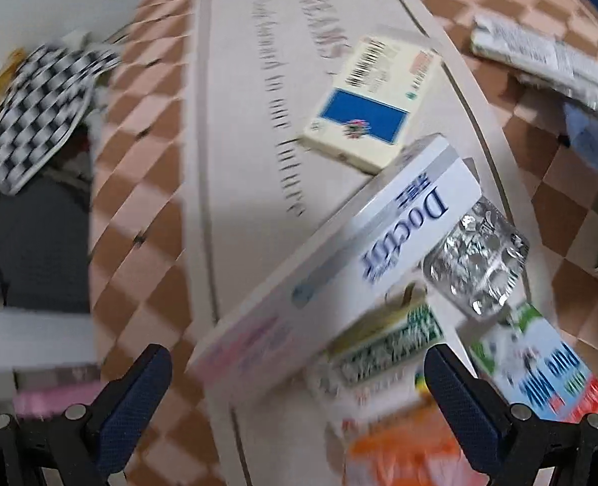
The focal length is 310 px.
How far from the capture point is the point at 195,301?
0.240 meters

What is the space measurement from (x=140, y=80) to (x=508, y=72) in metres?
0.422

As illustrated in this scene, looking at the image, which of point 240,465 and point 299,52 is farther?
point 299,52

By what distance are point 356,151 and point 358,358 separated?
14.6cm

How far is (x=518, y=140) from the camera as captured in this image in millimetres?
195

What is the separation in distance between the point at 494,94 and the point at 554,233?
0.128 meters

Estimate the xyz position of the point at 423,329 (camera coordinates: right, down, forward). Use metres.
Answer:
(0.073, 0.050, 0.166)

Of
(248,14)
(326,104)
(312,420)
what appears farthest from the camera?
(248,14)

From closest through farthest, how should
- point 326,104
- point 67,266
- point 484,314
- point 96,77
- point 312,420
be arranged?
point 484,314, point 312,420, point 326,104, point 96,77, point 67,266

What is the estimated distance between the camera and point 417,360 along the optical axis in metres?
0.160

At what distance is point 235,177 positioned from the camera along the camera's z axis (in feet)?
0.825

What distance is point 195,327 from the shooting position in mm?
236

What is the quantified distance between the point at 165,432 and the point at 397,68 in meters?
0.390

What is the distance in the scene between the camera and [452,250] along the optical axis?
18.2cm

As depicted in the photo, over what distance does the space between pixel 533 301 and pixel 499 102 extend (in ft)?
0.543

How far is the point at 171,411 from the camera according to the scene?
0.750 ft

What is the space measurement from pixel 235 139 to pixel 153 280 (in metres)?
0.146

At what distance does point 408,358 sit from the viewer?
0.162m

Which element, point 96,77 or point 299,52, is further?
point 96,77

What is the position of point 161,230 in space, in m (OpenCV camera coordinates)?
(-0.126, -0.012, 0.263)

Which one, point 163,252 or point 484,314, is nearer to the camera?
point 484,314

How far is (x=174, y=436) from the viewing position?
22.3 cm

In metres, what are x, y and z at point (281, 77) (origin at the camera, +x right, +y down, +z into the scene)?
(-0.016, -0.157, 0.262)
